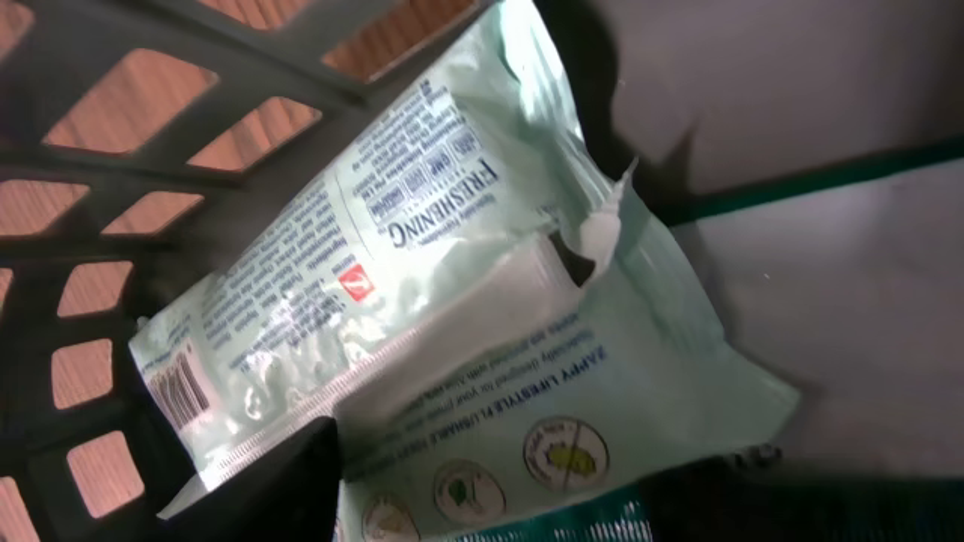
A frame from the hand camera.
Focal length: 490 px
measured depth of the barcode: 10.0 cm
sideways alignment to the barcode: left by 6.2 cm
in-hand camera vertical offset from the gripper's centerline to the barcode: up by 0.5 cm
